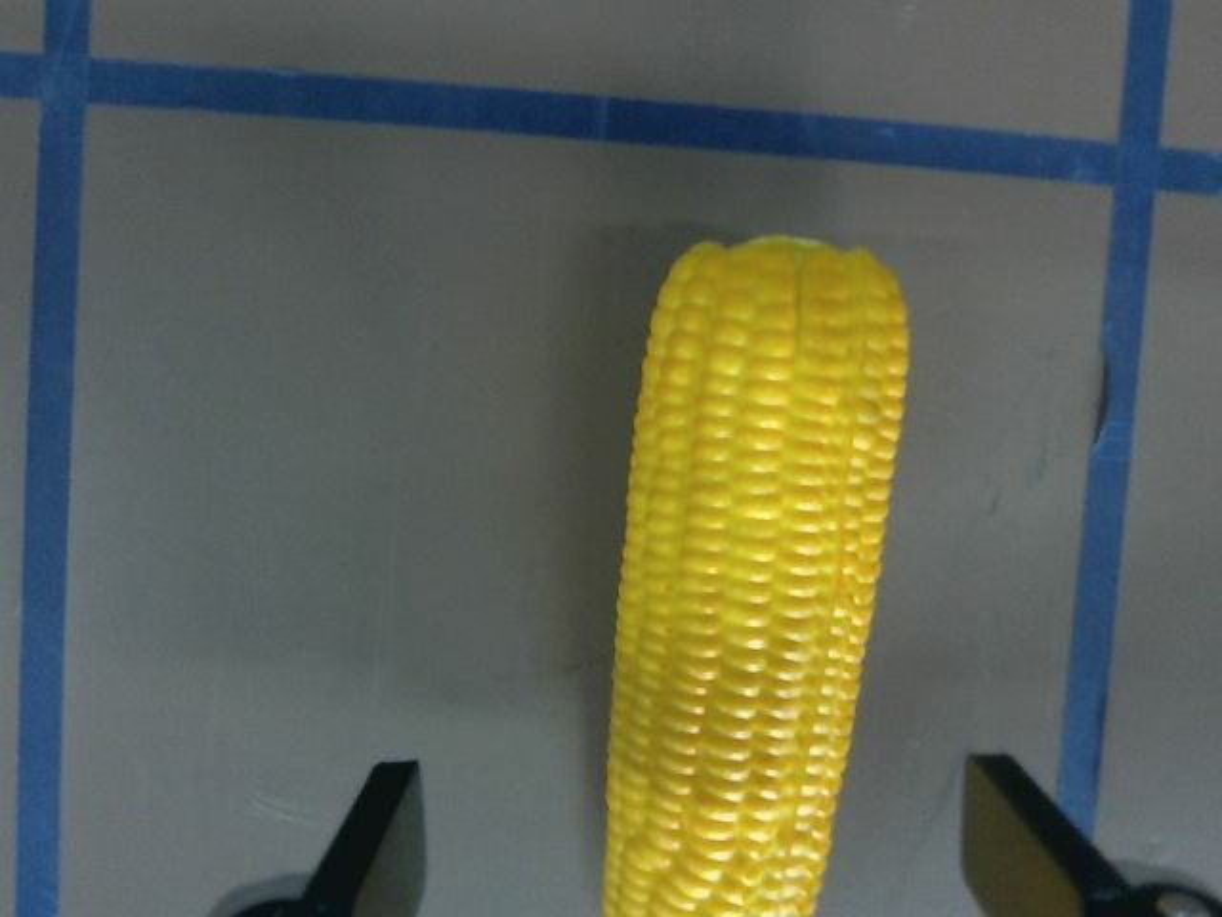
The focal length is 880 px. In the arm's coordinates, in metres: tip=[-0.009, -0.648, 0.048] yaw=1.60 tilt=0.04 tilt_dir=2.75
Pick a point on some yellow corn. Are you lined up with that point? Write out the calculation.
Yellow corn: pixel (770, 409)
Spot straight below the gripper: (684, 778)
Gap right in the image ≈ 0.015 m
Gap up in the image ≈ 0.067 m
Image right, in the arm's axes = (cos(yaw), sin(yaw)) = (cos(1.60), sin(1.60)) = (-0.029, 1.000)
Image up, in the arm's axes = (-sin(yaw), cos(yaw)) = (-1.000, -0.029)
Move = gap right × image right + gap up × image up = 0.015 × (-0.029, 1.000) + 0.067 × (-1.000, -0.029) = (-0.067, 0.013) m
Target = tip + move = (-0.009, -0.648) + (-0.067, 0.013) = (-0.076, -0.635) m
Distance to move = √((-0.067)² + 0.013²) = 0.068 m
Lined up (within 0.02 m)? 0.068 ≥ 0.02, so no
